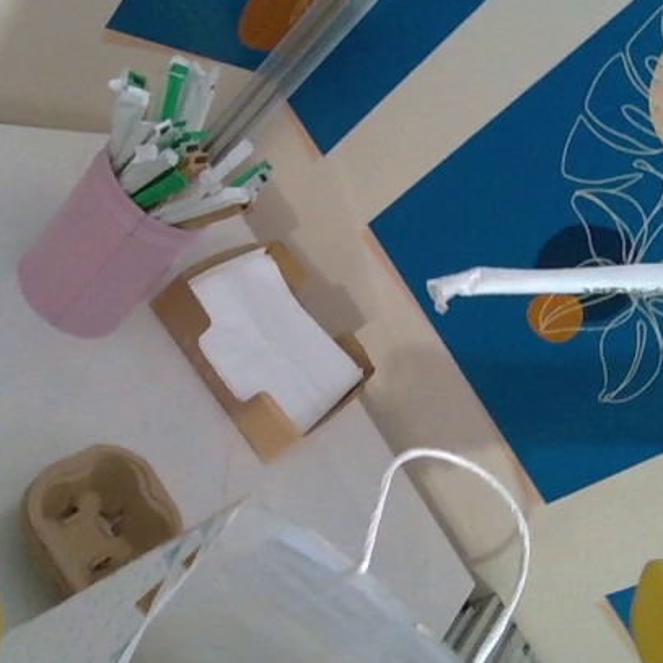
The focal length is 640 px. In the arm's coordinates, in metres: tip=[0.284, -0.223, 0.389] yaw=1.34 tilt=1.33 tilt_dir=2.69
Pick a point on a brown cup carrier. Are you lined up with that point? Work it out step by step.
Brown cup carrier: at (103, 517)
Spot straight below the gripper: left of the picture
Gap right in the picture ≈ 0.105 m
Gap up in the picture ≈ 0.218 m
Picture right, in the arm's axes = (cos(yaw), sin(yaw)) = (cos(1.34), sin(1.34)) = (0.229, 0.973)
Picture up, in the arm's axes = (-sin(yaw), cos(yaw)) = (-0.973, 0.229)
Move = gap right × picture right + gap up × picture up = 0.105 × (0.229, 0.973) + 0.218 × (-0.973, 0.229) = (-0.188, 0.152) m
Target = tip + move = (0.284, -0.223) + (-0.188, 0.152) = (0.096, -0.071) m
Distance to move = √((-0.188)² + 0.152²) = 0.242 m
Lined up (within 0.02 m)? 0.242 ≥ 0.02, so no
